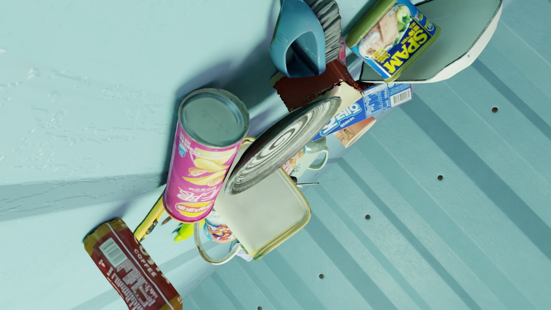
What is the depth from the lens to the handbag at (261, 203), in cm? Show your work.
Edge pixels: (200, 255), (287, 173)
Real size across the view ≈ 18.3 cm
Size in pixels = √((287 - 200)² + (255 - 173)²) = 120 px
Focal length ≈ 390 px
Distance from the camera = focal length · real size / size in pixels = 390 · 18.3 / 120 = 59.5 cm
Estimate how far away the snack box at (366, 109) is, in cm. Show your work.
Edge pixels: (313, 138), (412, 96)
Real size across the view ≈ 19.1 cm
Size in pixels = √((412 - 313)² + (138 - 96)²) = 108 px
Distance from the camera = focal length · real size / size in pixels = 390 · 19.1 / 108 = 69.0 cm
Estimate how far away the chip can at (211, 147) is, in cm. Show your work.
Edge pixels: (216, 88), (192, 223)
Real size across the view ≈ 16.0 cm
Size in pixels = √((216 - 192)² + (223 - 88)²) = 137 px
Distance from the camera = focal length · real size / size in pixels = 390 · 16.0 / 137 = 45.5 cm
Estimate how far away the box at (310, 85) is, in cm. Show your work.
Edge pixels: (281, 100), (356, 82)
Real size across the view ≈ 10.9 cm
Size in pixels = √((356 - 281)² + (100 - 82)²) = 77 px
Distance from the camera = focal length · real size / size in pixels = 390 · 10.9 / 77 = 55.2 cm
